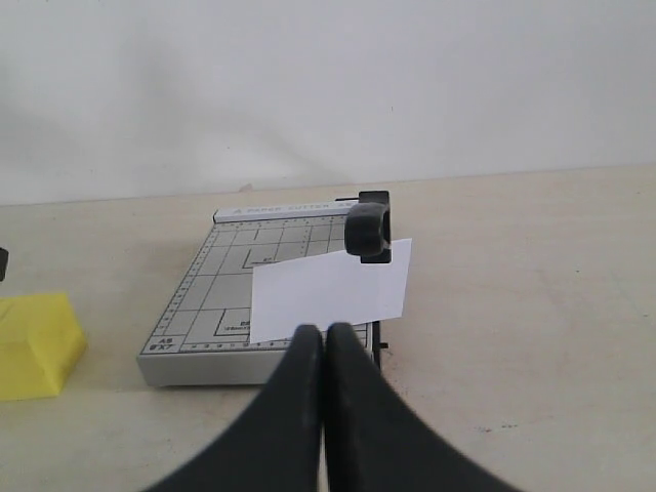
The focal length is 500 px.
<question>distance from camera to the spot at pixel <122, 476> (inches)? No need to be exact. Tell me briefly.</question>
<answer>Close to 13 in.</answer>
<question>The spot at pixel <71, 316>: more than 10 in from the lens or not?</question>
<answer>Yes</answer>
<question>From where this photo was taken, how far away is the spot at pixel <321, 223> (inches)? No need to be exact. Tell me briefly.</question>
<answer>I'd say 21 in.</answer>
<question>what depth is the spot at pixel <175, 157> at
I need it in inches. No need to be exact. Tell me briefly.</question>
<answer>28 in from the camera.</answer>
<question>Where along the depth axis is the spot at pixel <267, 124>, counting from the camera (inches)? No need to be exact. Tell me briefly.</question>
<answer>The depth is 26 in.</answer>
